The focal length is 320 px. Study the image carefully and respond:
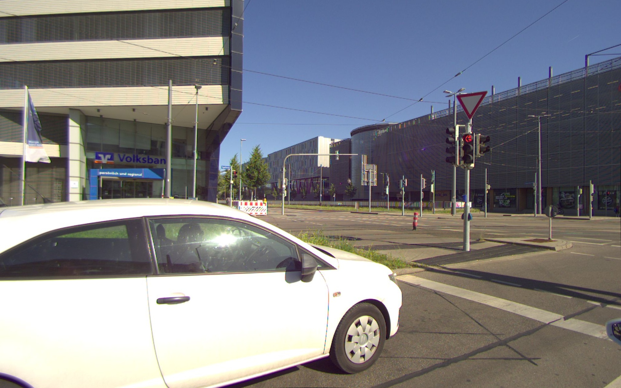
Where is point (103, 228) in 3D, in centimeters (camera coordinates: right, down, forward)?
(-135, 20, 206)

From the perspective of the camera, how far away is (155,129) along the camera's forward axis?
31722 millimetres

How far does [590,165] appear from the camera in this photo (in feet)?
170

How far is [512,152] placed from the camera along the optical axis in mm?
62671

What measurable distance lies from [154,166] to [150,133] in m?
4.32

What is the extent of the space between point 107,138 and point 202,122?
8.61 m

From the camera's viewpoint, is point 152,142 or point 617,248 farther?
point 152,142

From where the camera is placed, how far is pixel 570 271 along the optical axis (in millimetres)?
6493

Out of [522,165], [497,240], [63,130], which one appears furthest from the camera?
[522,165]

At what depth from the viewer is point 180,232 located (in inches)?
108

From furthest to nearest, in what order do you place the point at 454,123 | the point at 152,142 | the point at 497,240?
the point at 152,142 > the point at 497,240 > the point at 454,123

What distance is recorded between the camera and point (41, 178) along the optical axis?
95.1ft

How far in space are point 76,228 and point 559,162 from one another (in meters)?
70.1

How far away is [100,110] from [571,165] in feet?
222

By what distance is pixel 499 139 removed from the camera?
213ft

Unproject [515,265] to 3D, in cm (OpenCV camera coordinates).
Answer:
(446, 146, 700)

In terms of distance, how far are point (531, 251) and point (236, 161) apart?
40.3 m

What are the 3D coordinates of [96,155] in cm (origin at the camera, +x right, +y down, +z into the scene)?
(-1976, -358, 2910)

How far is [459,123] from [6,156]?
3822cm

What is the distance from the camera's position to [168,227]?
7.52 feet

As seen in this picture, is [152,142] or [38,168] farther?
[152,142]

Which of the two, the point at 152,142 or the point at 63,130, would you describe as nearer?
the point at 63,130

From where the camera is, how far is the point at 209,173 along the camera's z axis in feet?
104
